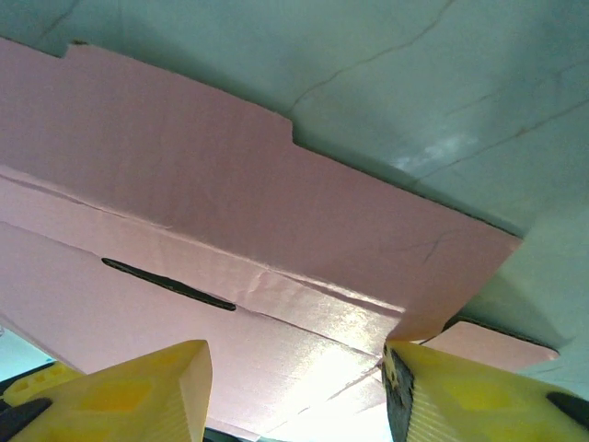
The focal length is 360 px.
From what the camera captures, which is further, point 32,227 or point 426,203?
point 32,227

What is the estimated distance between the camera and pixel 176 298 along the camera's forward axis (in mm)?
120

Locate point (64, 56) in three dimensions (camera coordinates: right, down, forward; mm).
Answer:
(-43, -32, 69)

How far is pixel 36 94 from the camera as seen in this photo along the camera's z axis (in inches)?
2.96

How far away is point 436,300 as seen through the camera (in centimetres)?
8.3

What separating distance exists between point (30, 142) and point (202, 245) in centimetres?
4.6

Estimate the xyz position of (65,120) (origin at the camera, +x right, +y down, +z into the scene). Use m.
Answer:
(-0.048, -0.022, 0.077)

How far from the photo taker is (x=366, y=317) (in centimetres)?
9.5

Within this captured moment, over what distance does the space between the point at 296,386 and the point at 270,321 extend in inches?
1.94

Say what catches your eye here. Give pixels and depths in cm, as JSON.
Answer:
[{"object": "creased pink panel", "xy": [277, 277], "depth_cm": 9.3}]

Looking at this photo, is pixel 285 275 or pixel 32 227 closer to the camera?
pixel 285 275

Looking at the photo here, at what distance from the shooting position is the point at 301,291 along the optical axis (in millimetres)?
95

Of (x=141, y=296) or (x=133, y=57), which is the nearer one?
(x=133, y=57)

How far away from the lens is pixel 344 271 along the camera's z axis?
8.5cm

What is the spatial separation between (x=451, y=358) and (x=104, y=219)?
91mm

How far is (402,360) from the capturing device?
0.08m

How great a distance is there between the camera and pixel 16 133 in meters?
0.08

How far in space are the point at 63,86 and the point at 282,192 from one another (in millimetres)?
49
